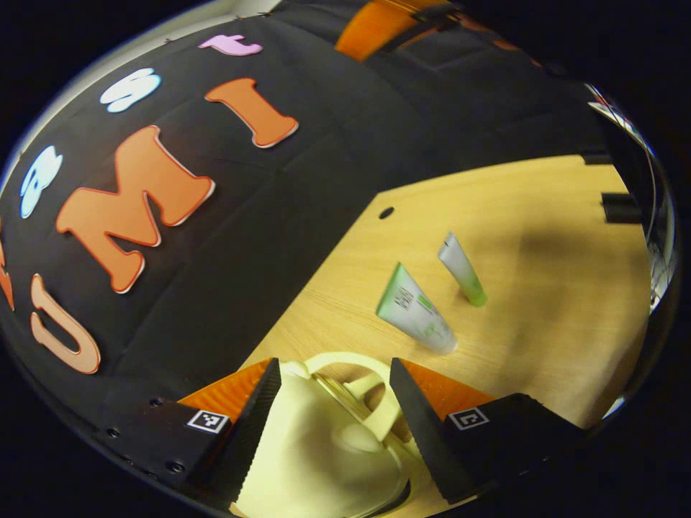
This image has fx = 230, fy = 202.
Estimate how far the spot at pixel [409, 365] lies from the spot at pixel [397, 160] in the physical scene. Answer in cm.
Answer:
69.2
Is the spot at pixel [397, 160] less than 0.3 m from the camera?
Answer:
Nope
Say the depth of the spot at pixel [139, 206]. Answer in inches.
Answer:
14.0
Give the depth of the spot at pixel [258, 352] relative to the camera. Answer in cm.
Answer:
58.2
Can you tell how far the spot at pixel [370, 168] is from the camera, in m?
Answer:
0.671
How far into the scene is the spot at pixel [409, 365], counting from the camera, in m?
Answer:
0.124
